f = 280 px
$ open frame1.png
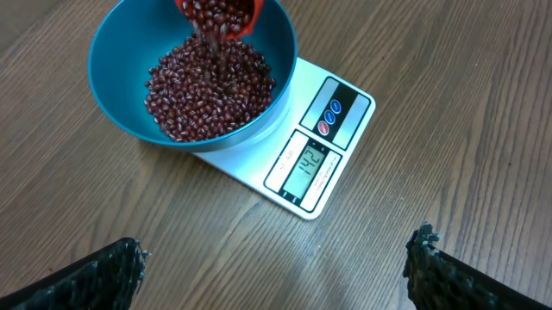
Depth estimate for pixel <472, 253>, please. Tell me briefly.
26.6 cm.
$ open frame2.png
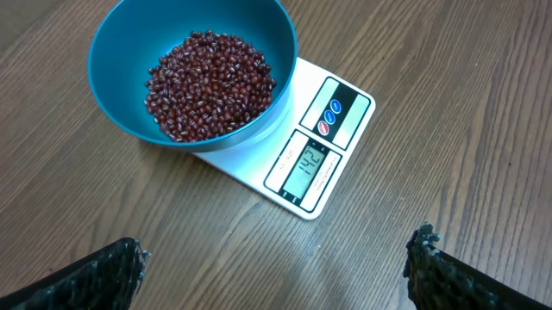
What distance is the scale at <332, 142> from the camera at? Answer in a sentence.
I'd say 28.6 cm.
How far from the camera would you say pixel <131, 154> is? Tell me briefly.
30.5 cm.
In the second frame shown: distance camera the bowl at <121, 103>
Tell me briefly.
Around 23.9 cm.
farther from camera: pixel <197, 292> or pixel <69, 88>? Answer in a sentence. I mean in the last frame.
The farther one is pixel <69, 88>.
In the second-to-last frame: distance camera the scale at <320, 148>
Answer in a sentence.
That's 28.4 cm.
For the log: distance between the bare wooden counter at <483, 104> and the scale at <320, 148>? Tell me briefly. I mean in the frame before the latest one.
About 20.1 cm.
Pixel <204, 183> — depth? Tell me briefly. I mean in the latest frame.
Maybe 29.3 cm.
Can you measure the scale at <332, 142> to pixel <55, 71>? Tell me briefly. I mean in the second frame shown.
Somewhere around 34.6 cm.
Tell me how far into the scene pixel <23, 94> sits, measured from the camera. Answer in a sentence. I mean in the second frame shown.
I'd estimate 33.1 cm.
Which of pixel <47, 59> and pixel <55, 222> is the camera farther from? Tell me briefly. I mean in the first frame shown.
Pixel <47, 59>, I'd say.
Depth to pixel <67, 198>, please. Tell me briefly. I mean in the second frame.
29.1 cm, roughly.
